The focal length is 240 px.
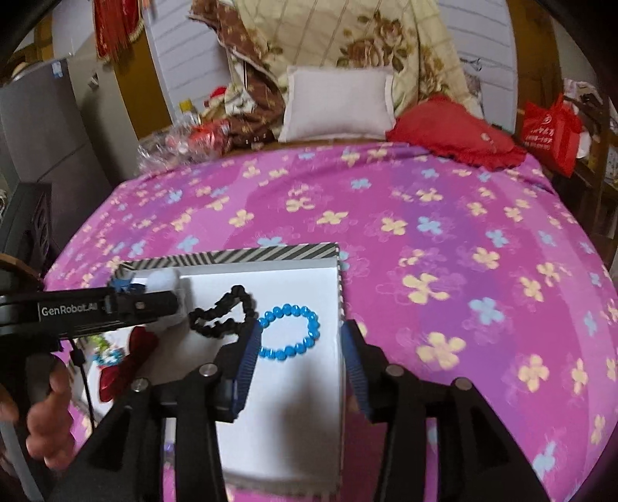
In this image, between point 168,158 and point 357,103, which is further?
point 168,158

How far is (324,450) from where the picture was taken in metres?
0.14

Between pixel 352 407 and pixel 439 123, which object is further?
pixel 439 123

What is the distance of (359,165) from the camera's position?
426 millimetres

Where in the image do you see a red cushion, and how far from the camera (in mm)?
(456, 133), 428 mm

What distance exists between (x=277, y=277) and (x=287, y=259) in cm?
2.3

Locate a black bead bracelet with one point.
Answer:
(224, 309)

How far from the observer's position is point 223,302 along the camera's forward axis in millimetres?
236

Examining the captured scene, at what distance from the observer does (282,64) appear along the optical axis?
2.291 feet

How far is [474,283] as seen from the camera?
0.682 feet

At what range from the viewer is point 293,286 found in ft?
0.82

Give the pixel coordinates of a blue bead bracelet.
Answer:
(290,330)

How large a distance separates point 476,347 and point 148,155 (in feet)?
3.45

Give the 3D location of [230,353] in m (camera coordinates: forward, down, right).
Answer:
(0.087, 0.036, -0.027)

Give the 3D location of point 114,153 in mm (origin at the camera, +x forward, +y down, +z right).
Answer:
(1198, -815, -1353)

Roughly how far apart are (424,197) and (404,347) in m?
0.26

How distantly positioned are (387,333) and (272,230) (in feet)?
0.70

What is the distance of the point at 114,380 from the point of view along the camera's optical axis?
17.2 cm

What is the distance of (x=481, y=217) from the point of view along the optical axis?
10.98 inches

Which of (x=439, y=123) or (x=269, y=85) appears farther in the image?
(x=269, y=85)
